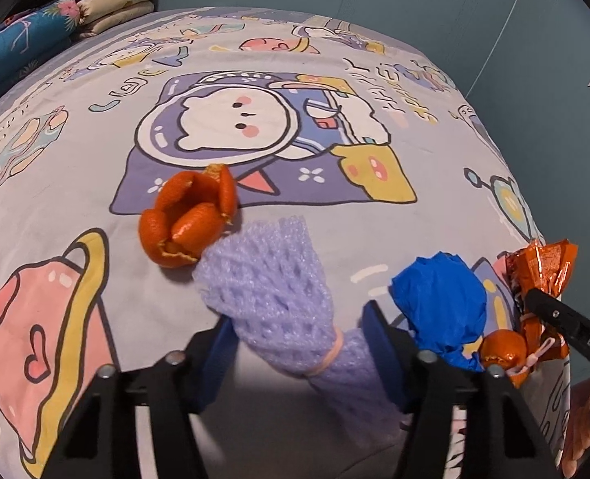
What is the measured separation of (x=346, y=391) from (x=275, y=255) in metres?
0.074

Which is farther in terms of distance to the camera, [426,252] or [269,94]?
[269,94]

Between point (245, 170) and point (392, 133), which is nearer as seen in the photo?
point (245, 170)

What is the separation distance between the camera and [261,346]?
105 millimetres

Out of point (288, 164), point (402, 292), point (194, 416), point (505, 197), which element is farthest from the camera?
point (505, 197)

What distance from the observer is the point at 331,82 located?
30.0 cm

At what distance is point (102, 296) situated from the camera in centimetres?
10.9

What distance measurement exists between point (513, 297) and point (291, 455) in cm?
21.7

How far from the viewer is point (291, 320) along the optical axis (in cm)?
10.5

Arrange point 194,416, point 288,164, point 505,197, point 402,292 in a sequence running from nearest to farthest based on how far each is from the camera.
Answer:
point 194,416
point 402,292
point 288,164
point 505,197

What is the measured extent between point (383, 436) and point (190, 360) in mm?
101

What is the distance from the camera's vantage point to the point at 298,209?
0.167 m

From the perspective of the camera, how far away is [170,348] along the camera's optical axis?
104 mm

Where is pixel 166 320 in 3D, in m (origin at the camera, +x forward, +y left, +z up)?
(0.112, 0.066, -0.041)

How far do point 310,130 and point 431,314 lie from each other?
18.7 centimetres

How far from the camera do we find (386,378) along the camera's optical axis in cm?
8.4

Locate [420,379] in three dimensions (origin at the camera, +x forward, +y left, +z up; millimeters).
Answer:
(66, -42, -47)

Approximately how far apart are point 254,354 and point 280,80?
1.020ft

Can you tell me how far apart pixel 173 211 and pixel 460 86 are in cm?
162.0

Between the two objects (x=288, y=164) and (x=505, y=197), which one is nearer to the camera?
(x=288, y=164)

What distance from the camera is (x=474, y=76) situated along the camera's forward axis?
921mm

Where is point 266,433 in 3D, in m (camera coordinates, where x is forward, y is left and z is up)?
(0.090, 0.014, -0.090)

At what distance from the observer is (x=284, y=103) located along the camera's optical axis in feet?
0.804
